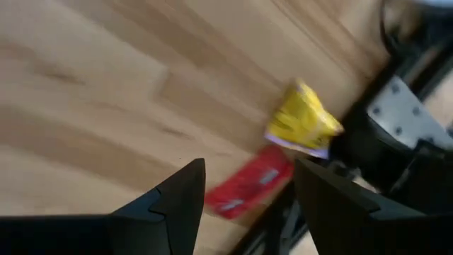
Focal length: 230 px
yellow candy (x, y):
column 303, row 121
